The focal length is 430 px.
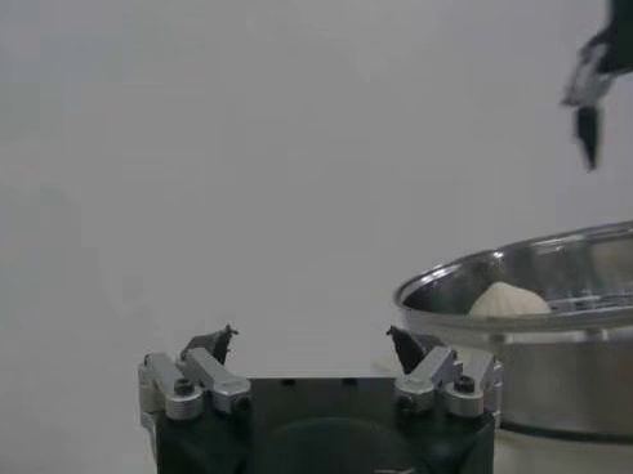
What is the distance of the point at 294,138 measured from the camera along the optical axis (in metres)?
0.641

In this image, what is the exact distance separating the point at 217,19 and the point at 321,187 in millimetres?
288

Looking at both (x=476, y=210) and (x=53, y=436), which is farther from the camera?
(x=476, y=210)

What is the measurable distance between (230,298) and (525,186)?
52.2 cm

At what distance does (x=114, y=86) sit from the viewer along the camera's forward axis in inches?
22.91

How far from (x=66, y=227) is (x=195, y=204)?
0.595 ft

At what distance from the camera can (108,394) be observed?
58.7cm

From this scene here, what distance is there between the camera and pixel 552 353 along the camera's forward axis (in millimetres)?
238

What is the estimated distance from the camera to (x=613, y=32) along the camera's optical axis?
387mm

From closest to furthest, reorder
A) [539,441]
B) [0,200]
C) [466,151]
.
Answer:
[539,441], [0,200], [466,151]

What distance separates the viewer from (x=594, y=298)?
0.439m

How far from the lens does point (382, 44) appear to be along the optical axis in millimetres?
676

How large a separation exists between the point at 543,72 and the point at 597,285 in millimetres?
462

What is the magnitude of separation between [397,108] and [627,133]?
0.440m

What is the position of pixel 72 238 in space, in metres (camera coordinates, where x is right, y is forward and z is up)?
(-0.343, 0.574, -0.003)

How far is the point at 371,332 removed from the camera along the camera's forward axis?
2.193 ft

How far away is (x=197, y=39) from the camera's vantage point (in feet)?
1.993

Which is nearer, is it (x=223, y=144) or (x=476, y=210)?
(x=223, y=144)

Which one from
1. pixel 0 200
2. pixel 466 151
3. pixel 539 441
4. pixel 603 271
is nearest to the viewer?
pixel 539 441

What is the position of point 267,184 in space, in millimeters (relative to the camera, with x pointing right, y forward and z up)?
(-74, 632, 77)

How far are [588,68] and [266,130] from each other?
394mm

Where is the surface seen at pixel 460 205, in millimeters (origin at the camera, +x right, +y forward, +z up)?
(232, 707, 51)
